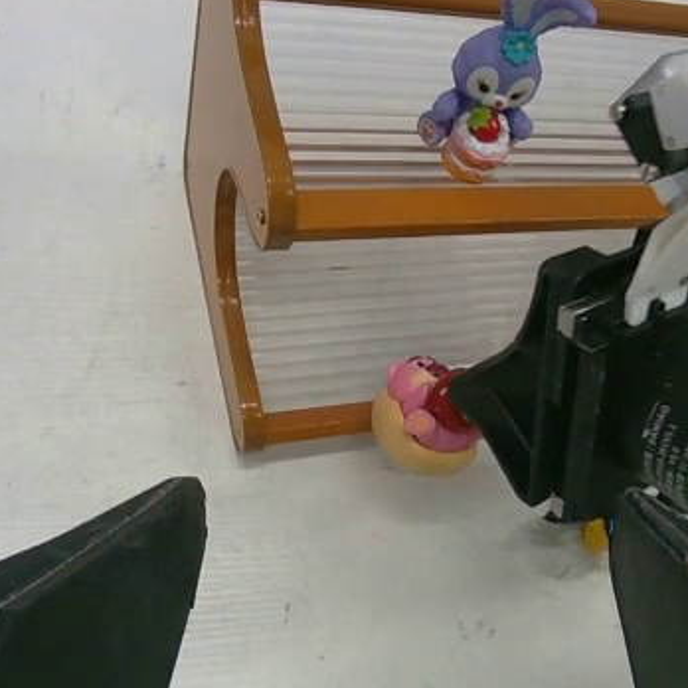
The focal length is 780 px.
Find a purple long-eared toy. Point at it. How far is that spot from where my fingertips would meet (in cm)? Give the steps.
Where the fingertips would meet: pixel (404, 501), depth ≈ 14.9 cm
Purple long-eared toy: pixel (499, 62), depth ≈ 30.0 cm
Ahead = object depth - fingertip depth = 30.0 - 14.9 = 15.1 cm
Right of the fingertips ≈ 3.2 cm
Down from the fingertips ≈ -15.3 cm
Total distance = √(ahead² + right² + down²) = √(15.1² + 3.2² + (-15.3)²) = 21.7 cm
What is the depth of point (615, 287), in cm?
24.5
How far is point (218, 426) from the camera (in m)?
0.42
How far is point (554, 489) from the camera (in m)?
0.29
